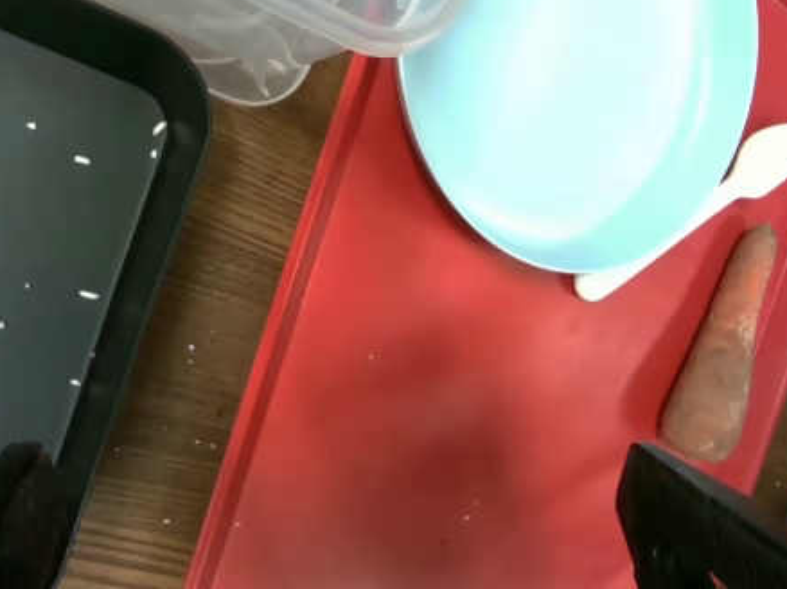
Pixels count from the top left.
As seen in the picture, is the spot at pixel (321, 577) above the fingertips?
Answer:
Nope.
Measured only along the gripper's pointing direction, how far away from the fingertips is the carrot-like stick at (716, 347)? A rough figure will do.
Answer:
18 centimetres from the fingertips.
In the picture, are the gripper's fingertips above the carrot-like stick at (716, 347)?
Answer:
Nope.
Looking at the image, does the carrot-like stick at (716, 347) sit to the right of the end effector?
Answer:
Yep
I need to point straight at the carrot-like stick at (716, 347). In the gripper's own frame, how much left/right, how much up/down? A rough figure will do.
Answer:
You'd move 19 centimetres right and 9 centimetres down.
